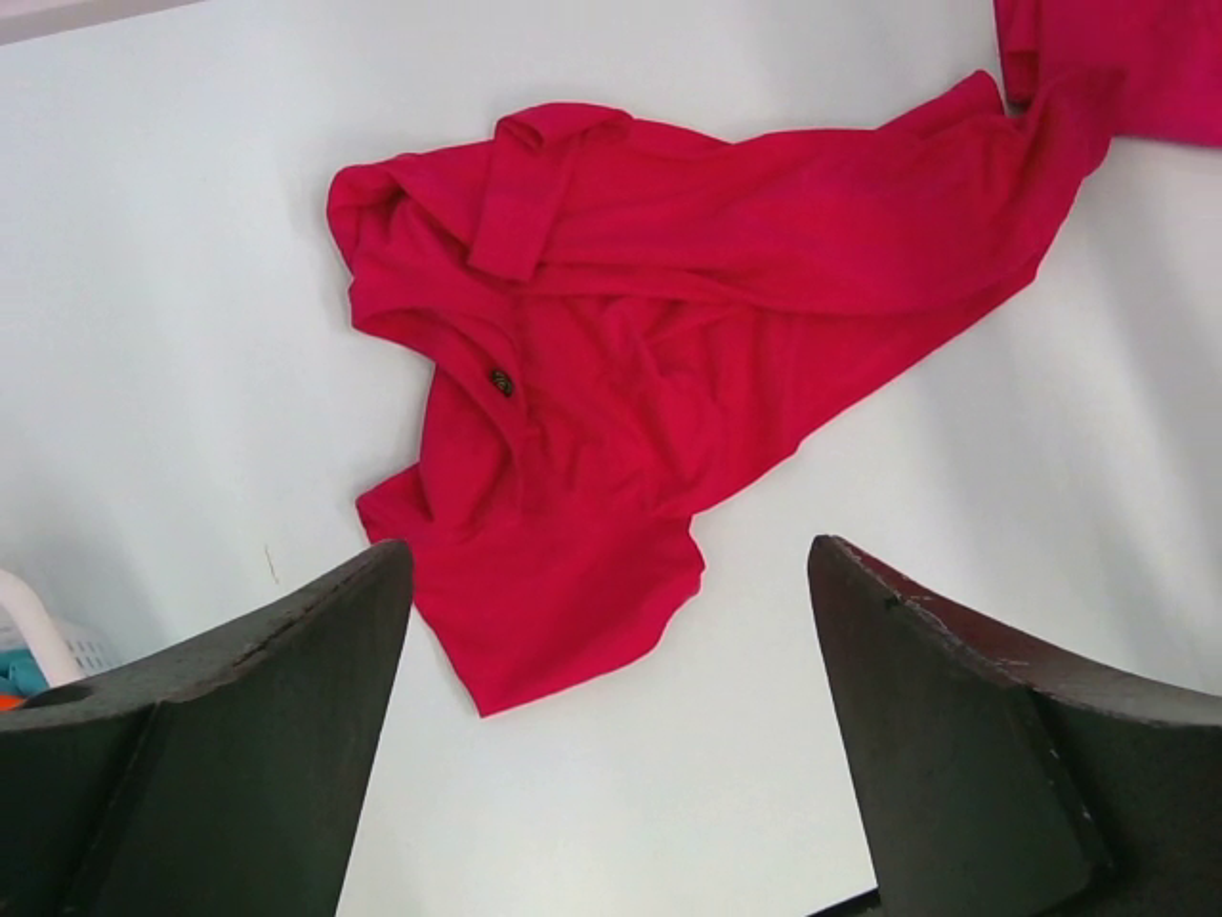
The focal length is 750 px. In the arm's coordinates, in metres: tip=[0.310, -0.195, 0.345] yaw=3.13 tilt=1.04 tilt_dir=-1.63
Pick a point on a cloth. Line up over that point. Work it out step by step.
Cloth: at (642, 304)
Where the gripper would land: (575, 575)
Gap right in the picture ≈ 0.044 m
Gap up in the picture ≈ 0.175 m
Picture right, in the arm's axes = (cos(yaw), sin(yaw)) = (cos(3.13), sin(3.13)) = (-1.000, 0.012)
Picture up, in the arm's axes = (-sin(yaw), cos(yaw)) = (-0.012, -1.000)
Move = gap right * picture right + gap up * picture up = 0.044 * (-1.000, 0.012) + 0.175 * (-0.012, -1.000) = (-0.046, -0.174) m
Target = tip + move = (0.310, -0.195) + (-0.046, -0.174) = (0.264, -0.369) m
Distance to move = sqrt((-0.046)^2 + (-0.174)^2) = 0.180 m
Lined up to begin with (within 0.02 m)? 0.180 >= 0.02, so no
